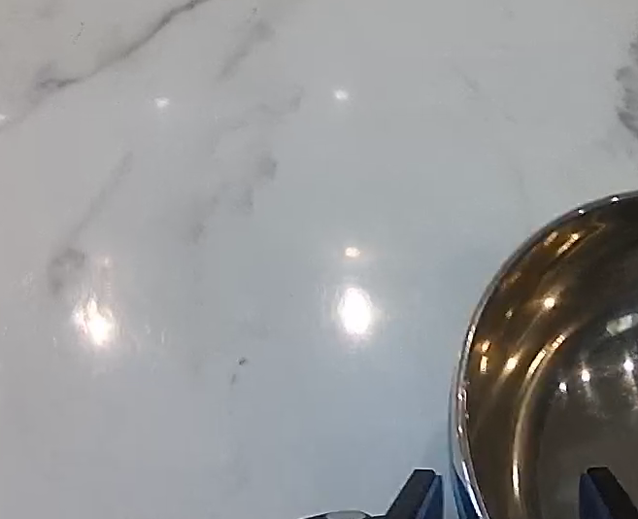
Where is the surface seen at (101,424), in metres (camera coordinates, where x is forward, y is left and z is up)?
(0.205, 0.066, -0.046)

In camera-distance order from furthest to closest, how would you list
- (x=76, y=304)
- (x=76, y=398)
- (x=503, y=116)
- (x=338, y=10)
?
(x=338, y=10), (x=503, y=116), (x=76, y=304), (x=76, y=398)

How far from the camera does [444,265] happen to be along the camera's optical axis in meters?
0.24

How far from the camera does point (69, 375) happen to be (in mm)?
216

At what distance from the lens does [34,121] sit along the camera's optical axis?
0.29 metres

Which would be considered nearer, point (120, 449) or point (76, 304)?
point (120, 449)

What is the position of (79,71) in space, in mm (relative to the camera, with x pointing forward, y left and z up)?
(310, 112, 84)

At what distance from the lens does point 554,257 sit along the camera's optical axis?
6.10 inches

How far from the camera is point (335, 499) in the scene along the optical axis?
189 mm

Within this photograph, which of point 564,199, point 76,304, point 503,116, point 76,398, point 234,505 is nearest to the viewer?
point 234,505

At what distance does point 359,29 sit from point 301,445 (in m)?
0.20

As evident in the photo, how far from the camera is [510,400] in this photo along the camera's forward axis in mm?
151

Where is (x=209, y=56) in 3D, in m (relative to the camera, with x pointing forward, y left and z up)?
(0.313, 0.052, 0.089)

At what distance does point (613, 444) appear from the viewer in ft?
0.51

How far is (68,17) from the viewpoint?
1.111 ft

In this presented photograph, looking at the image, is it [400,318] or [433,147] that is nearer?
[400,318]

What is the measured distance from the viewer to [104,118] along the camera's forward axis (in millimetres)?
289

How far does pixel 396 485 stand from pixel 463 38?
0.21 meters

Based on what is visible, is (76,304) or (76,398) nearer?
(76,398)

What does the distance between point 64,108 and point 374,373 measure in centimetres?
18.0

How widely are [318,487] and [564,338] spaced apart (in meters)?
0.08

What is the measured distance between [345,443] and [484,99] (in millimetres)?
163

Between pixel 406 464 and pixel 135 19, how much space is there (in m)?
0.25
